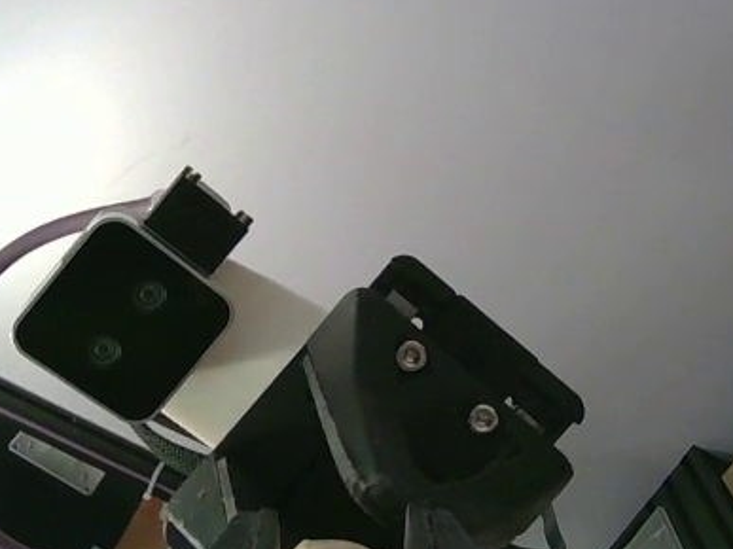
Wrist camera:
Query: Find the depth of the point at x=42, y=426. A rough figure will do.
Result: 75 cm
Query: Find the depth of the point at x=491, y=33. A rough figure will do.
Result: 62 cm
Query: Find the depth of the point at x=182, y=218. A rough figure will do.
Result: 19 cm
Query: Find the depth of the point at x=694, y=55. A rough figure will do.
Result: 62 cm
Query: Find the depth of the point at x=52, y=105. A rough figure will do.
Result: 67 cm
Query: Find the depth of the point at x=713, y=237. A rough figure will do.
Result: 66 cm
